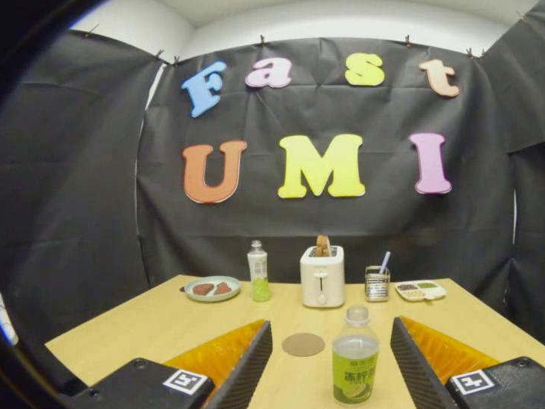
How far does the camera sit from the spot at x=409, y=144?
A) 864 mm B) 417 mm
A
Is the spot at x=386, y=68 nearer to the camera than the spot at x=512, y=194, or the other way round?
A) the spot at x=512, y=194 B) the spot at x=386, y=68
A
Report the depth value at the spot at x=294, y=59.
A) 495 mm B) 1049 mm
B
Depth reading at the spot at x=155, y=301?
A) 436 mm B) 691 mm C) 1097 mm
B
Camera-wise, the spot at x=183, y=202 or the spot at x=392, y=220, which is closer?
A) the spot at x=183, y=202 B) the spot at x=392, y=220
B
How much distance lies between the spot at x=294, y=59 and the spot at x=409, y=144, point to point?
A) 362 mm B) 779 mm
B
